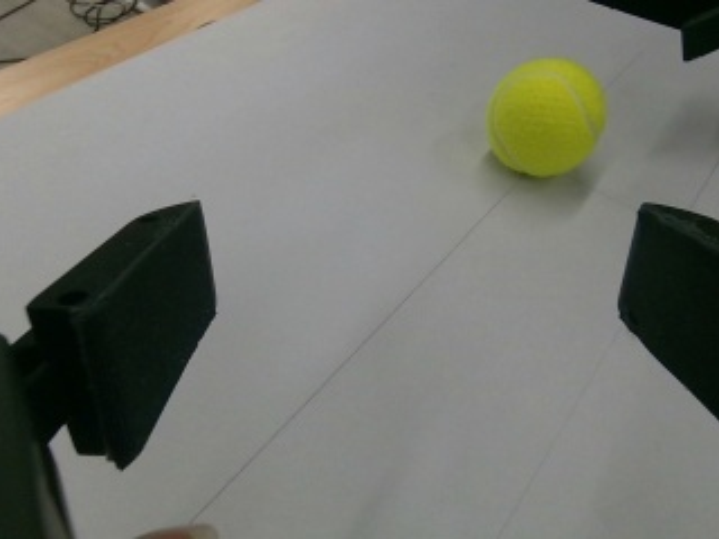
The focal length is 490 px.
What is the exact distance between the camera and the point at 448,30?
0.419m

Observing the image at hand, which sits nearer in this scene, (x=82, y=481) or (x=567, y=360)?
(x=82, y=481)

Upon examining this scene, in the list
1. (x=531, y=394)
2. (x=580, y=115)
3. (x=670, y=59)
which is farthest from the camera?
(x=670, y=59)

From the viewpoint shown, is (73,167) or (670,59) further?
(670,59)

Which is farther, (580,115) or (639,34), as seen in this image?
(639,34)

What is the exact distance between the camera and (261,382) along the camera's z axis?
21.5 centimetres

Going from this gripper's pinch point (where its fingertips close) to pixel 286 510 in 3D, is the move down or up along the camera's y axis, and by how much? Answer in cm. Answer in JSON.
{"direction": "down", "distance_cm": 9.5}

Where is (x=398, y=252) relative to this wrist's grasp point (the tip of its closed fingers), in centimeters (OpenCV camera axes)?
(1.1, -0.5, 15.6)

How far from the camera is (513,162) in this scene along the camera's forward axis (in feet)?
0.927

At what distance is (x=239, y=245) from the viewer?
0.870 feet

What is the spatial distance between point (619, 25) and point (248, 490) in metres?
0.480

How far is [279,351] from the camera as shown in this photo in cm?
22.5

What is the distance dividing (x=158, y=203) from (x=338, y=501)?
0.634 ft

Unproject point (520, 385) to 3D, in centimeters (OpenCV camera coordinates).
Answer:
(7.2, 5.2, 21.4)

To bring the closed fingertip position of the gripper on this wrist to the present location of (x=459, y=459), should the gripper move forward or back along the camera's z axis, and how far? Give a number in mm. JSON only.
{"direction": "forward", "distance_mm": 87}

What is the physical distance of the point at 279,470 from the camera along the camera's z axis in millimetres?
192

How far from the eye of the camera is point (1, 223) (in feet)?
0.902

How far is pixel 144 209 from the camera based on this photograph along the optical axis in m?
0.282

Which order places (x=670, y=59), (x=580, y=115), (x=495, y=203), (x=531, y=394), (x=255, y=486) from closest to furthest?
1. (x=255, y=486)
2. (x=531, y=394)
3. (x=580, y=115)
4. (x=495, y=203)
5. (x=670, y=59)

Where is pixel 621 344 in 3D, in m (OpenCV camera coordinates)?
(0.126, 0.036, 0.227)

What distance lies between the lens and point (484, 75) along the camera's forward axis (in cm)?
37.5

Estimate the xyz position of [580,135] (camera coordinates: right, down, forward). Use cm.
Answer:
(12.1, -7.3, 25.8)

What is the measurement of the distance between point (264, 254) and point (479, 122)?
0.181 m

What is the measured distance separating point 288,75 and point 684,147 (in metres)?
0.288

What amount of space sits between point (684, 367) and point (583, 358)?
0.506 ft

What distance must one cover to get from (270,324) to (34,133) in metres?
0.224

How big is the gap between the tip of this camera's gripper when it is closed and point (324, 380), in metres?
0.124
